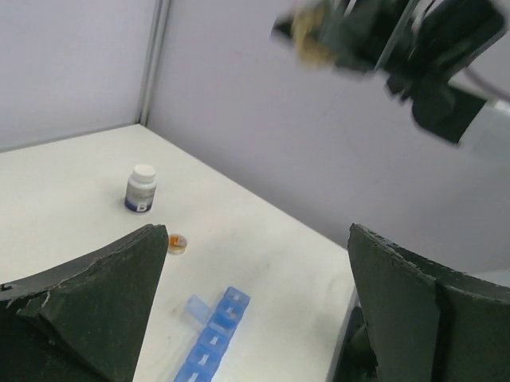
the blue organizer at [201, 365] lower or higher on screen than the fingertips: Lower
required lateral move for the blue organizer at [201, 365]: Left
